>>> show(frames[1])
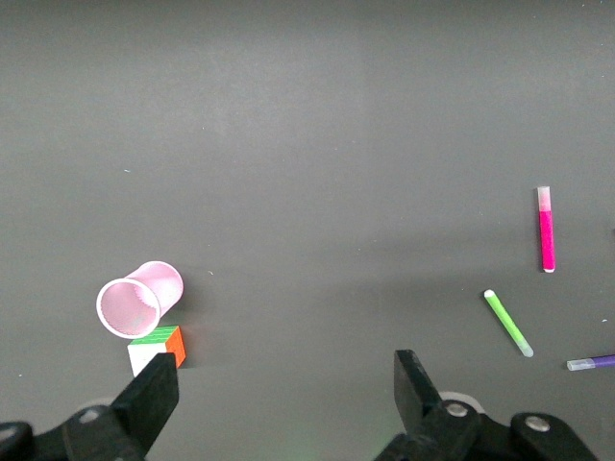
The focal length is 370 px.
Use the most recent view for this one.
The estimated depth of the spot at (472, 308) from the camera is 59.0 centimeters.
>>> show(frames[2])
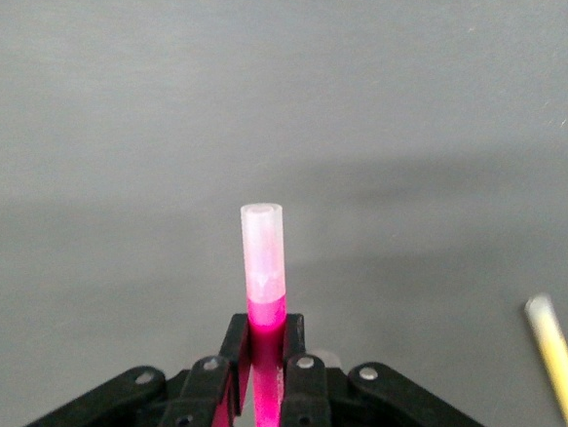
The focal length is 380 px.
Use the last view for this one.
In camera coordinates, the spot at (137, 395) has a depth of 10.5 centimeters.
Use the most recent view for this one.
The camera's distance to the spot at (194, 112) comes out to 25.6 centimeters.
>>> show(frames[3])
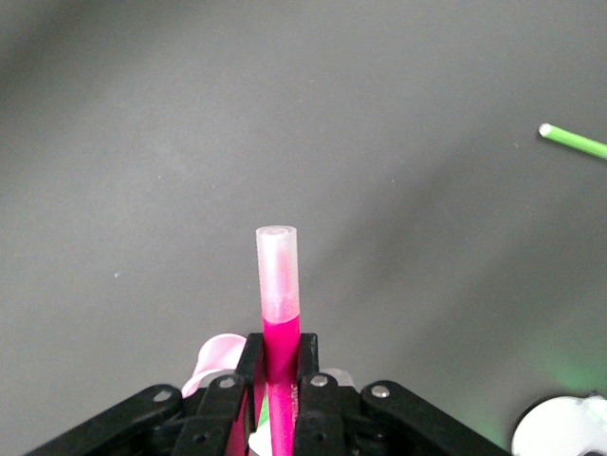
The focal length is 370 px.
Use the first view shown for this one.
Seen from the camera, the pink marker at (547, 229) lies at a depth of 55.0 centimeters.
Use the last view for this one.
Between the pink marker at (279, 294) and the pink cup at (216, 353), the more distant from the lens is the pink cup.
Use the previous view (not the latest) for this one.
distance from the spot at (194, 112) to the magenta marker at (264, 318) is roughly 16.4 centimeters
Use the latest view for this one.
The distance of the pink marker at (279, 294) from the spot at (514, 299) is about 50.4 centimeters.
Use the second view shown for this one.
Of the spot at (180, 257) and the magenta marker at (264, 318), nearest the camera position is the magenta marker at (264, 318).
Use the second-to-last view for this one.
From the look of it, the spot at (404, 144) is 26.0 centimeters from the camera.
